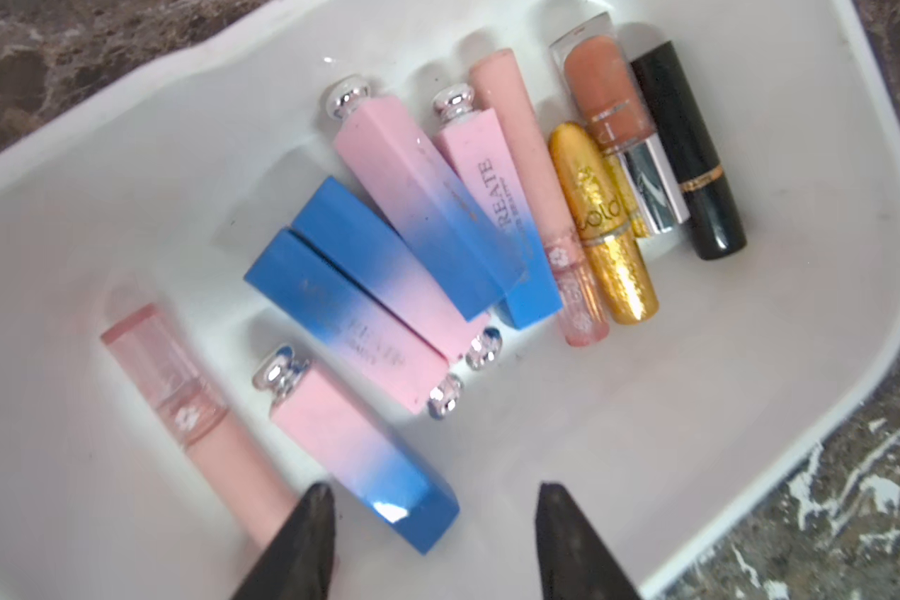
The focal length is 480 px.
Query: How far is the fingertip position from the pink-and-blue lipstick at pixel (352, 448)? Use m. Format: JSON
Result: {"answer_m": 0.067}
